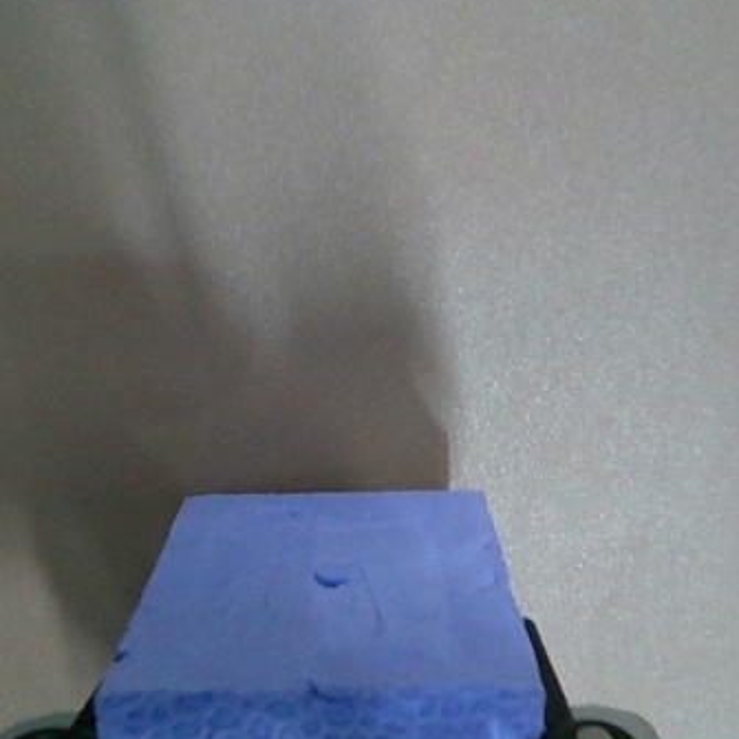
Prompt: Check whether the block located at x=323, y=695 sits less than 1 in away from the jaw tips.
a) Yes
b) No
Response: b

